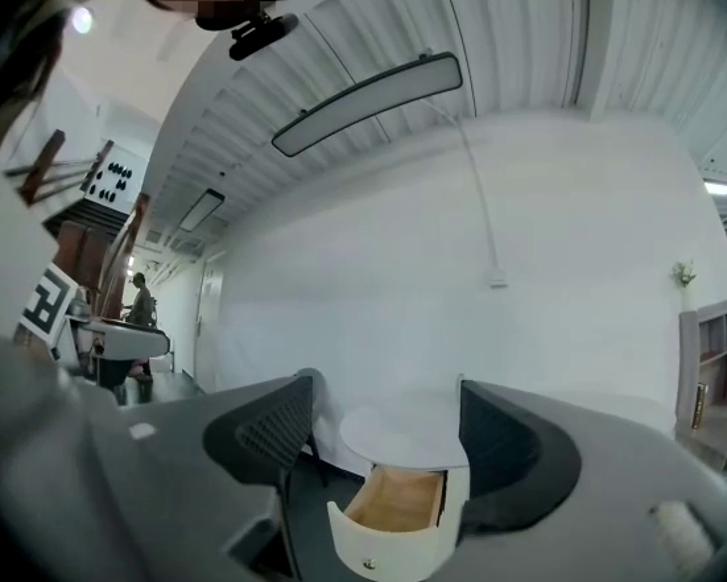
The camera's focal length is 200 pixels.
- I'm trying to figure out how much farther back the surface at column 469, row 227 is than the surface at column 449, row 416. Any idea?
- 33.4 centimeters
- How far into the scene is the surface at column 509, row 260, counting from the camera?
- 84.1 centimeters
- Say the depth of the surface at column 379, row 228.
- 127.3 centimeters
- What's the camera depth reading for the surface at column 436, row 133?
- 116.7 centimeters
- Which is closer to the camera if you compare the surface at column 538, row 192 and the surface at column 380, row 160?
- The surface at column 538, row 192
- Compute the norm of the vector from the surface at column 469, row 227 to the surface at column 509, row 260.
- 28.8 centimeters
